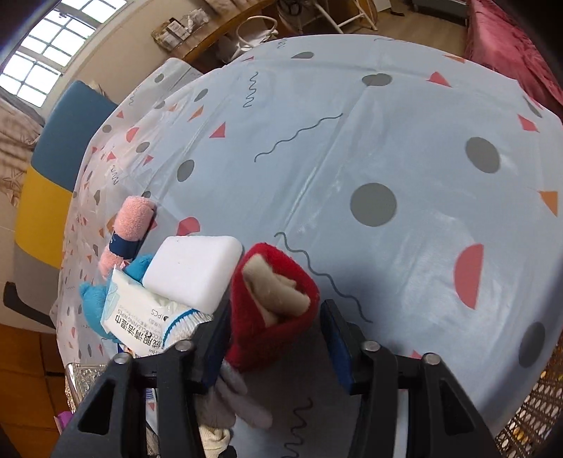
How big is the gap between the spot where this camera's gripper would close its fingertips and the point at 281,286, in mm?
50

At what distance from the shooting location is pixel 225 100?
0.792 feet

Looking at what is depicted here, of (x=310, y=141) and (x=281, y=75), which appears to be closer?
(x=310, y=141)

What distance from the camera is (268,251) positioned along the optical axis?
0.09 meters

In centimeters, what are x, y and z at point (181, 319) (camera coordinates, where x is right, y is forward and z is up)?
(-6.5, 13.3, -5.0)

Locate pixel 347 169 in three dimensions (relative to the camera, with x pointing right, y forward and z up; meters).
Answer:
(0.051, 0.143, 0.055)

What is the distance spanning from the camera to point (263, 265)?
0.279ft

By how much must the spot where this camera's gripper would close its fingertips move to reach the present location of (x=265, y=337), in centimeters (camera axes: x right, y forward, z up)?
(-0.6, -4.7, 0.0)

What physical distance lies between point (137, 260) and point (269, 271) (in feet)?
0.60

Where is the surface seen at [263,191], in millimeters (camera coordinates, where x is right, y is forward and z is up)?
(-11, 173, 45)

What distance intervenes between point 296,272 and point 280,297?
1.4cm

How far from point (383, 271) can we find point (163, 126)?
16.65 inches

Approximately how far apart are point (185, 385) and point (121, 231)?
0.780ft

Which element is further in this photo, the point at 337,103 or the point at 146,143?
the point at 146,143

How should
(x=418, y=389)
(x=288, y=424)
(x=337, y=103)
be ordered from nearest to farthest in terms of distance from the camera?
(x=418, y=389), (x=288, y=424), (x=337, y=103)

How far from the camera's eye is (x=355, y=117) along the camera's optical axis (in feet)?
0.48

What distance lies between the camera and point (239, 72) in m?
0.25

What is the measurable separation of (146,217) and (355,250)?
0.780 feet

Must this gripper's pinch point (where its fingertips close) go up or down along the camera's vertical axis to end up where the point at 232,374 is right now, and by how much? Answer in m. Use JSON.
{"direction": "down", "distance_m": 0.028}

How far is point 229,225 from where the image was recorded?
18.1 cm

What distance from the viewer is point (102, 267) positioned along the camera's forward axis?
0.22m

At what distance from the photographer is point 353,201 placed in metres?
0.14

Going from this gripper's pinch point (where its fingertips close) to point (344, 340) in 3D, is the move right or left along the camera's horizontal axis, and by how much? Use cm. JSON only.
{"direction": "right", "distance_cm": 2.5}

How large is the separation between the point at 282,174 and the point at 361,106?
95 millimetres

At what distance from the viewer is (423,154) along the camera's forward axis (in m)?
0.12

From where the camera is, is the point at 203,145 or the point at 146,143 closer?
the point at 203,145

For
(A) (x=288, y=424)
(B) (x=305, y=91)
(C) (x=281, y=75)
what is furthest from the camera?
(C) (x=281, y=75)
